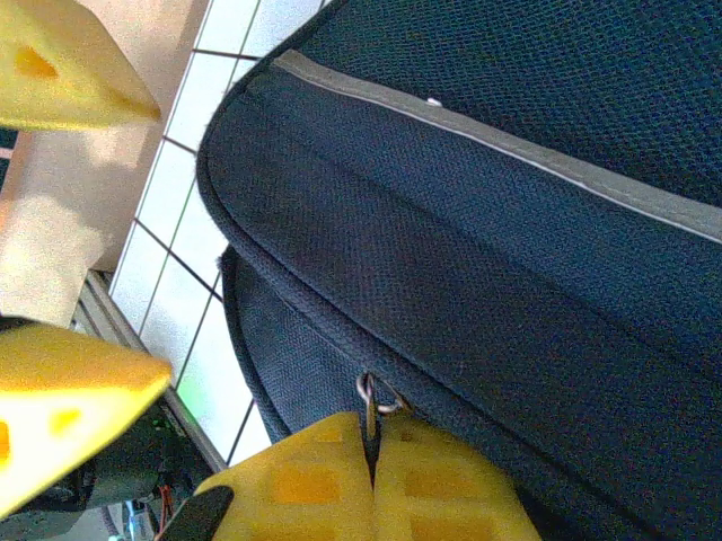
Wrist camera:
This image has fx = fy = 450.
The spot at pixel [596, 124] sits 0.12 meters from the camera.
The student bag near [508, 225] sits 0.12 meters from the camera.
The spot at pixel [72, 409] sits 0.08 meters from the camera.
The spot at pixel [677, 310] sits 0.10 meters from the camera.
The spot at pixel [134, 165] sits 0.57 meters from the camera.
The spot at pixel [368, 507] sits 0.06 meters from the camera.
